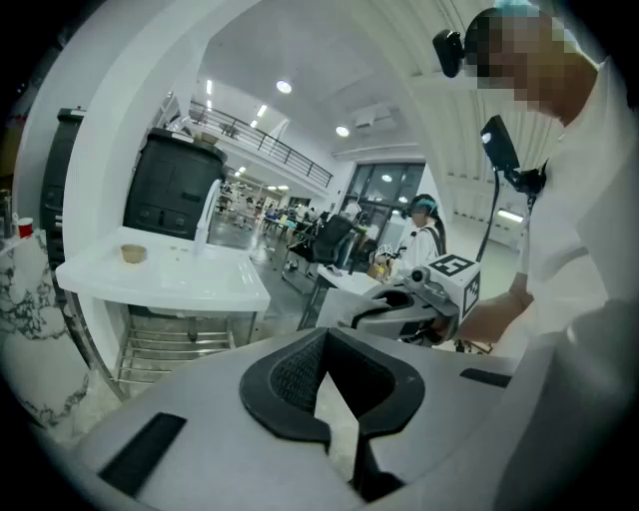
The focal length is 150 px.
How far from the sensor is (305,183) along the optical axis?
6419mm

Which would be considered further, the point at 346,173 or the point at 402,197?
the point at 346,173

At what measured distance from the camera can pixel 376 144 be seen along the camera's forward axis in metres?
4.639

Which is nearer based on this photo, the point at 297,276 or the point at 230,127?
the point at 297,276

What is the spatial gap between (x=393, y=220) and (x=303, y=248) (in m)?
4.130

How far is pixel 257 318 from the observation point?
52.5 cm

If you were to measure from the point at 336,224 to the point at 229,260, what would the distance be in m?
1.242

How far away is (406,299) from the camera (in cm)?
18.8

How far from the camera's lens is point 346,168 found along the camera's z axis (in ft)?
21.237

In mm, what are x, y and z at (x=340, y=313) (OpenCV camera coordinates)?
(19, 67, 160)

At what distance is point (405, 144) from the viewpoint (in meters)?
3.806

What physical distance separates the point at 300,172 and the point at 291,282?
5734mm

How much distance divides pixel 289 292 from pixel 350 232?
1150mm

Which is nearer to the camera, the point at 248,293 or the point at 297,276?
the point at 248,293

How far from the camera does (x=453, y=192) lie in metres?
2.390

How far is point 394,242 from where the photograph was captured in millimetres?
4643

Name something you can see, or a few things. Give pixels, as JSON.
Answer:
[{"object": "bowl", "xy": [132, 255]}]

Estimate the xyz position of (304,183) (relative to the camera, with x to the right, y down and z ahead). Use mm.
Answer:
(-897, -3165, 6402)
